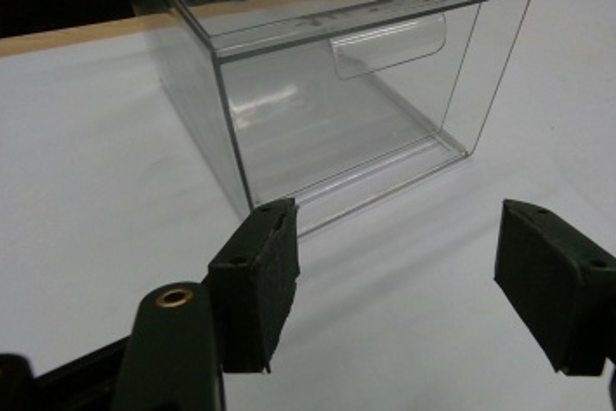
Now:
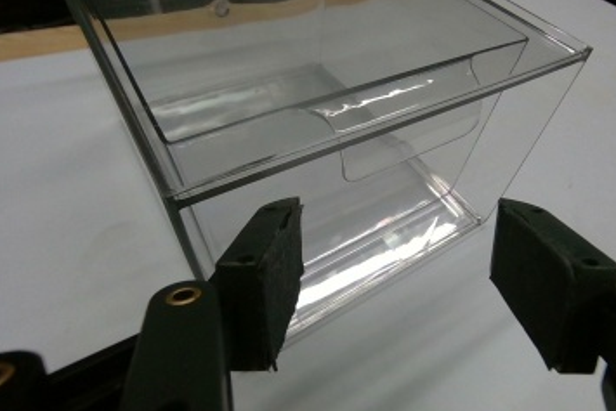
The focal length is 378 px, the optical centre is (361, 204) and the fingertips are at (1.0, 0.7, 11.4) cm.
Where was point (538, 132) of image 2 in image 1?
[503, 59]
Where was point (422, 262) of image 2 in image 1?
[415, 184]
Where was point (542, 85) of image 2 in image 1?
[498, 13]
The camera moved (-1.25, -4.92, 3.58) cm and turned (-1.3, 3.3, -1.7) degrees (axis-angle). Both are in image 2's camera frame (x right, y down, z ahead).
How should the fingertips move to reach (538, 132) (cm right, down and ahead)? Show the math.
Same point in image 1: (503, 59)
Lens distortion: small
With the camera's turn undone = (503, 59) rotated by (1.3, -3.3, 1.7) degrees = (484, 56)
Parallax in y = 56 − 132 = -76 px
Pixels from centre = 56 − 204 = -148 px
Depth = (focal length × move down − pixels from centre × move ahead) / parallax = (378 × (-4.92) − (-148) × 3.58) / (-76) = (-1859.76 − (-529.84)) / (-76) = -1329.92 / (-76) = 17.5 cm
Right of the camera = (x − centre x) × depth / focal length = (538 − 361) × 17.5 / 378 = 8.2 cm
Down from the camera = (y − centre y) × depth / focal length = (132 − 204) × 17.5 / 378 = -3.3 cm
From the fingertips = (right, down, depth) − fingertips = (8.2, -3.3, 17.5) − (1.0, 0.7, 11.4) = (7.2, -4.0, 6.1) cm
If I closed now, would that point be between the fingertips? no
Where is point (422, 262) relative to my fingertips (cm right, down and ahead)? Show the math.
Same point in image 1: (415, 184)
Lens distortion: small
With the camera's turn undone = (415, 184) rotated by (1.3, -3.3, 1.7) degrees = (394, 177)
Parallax in y = 177 − 262 = -85 px
Pixels from centre = 177 − 204 = -27 px
Depth = (focal length × move down − pixels from centre × move ahead) / parallax = (378 × (-4.92) − (-27) × 3.58) / (-85) = (-1859.76 − (-96.66)) / (-85) = -1763.1 / (-85) = 20.7 cm
Right of the camera = (x − centre x) × depth / focal length = (422 − 361) × 20.7 / 378 = 3.3 cm
Down from the camera = (y − centre y) × depth / focal length = (262 − 204) × 20.7 / 378 = 3.2 cm
From the fingertips = (right, down, depth) − fingertips = (3.3, 3.2, 20.7) − (1.0, 0.7, 11.4) = (2.3, 2.5, 9.3) cm
If I closed now, would that point be between the fingertips? no
